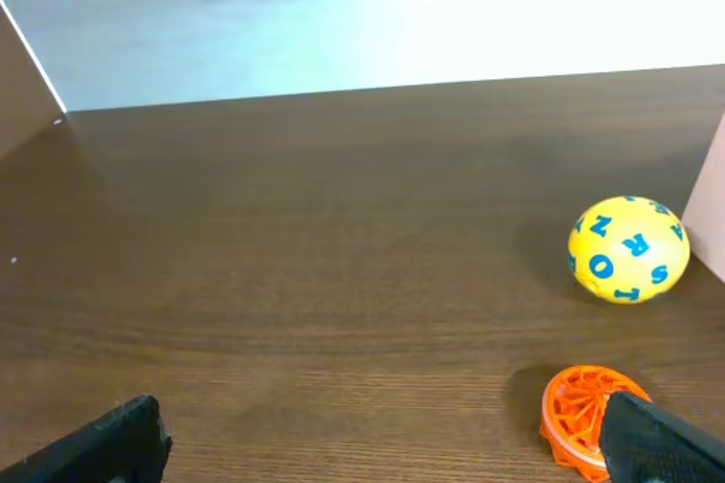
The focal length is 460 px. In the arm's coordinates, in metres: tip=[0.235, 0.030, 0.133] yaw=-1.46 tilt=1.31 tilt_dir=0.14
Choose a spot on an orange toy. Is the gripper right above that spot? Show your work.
Orange toy: pixel (579, 388)
Going straight down, the gripper lands: below the picture
Error right in the picture ≈ 0.082 m
Error up in the picture ≈ 0.077 m
Picture right, in the arm's axes = (cos(yaw), sin(yaw)) = (cos(-1.46), sin(-1.46)) = (0.111, -0.994)
Picture up, in the arm's axes = (-sin(yaw), cos(yaw)) = (0.994, 0.111)
Move = error right · picture right + error up · picture up = 0.082 · (0.111, -0.994) + 0.077 · (0.994, 0.111) = (0.086, -0.073) m
Goal = tip + move = (0.235, 0.030) + (0.086, -0.073) = (0.321, -0.043) m
Distance to move = √(0.086² + (-0.073)²) = 0.113 m
Lined up (within 0.02 m)? 0.113 ≥ 0.02, so no
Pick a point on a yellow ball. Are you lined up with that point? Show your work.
Yellow ball: pixel (628, 238)
Going straight down, the gripper lands: below the picture
Error right in the picture ≈ 0.124 m
Error up in the picture ≈ 0.148 m
Picture right, in the arm's axes = (cos(yaw), sin(yaw)) = (cos(-1.46), sin(-1.46)) = (0.111, -0.994)
Picture up, in the arm's axes = (-sin(yaw), cos(yaw)) = (0.994, 0.111)
Move = error right · picture right + error up · picture up = 0.124 · (0.111, -0.994) + 0.148 · (0.994, 0.111) = (0.161, -0.107) m
Goal = tip + move = (0.235, 0.030) + (0.161, -0.107) = (0.396, -0.077) m
Distance to move = √(0.161² + (-0.107)²) = 0.193 m
Lined up (within 0.02 m)? 0.193 ≥ 0.02, so no
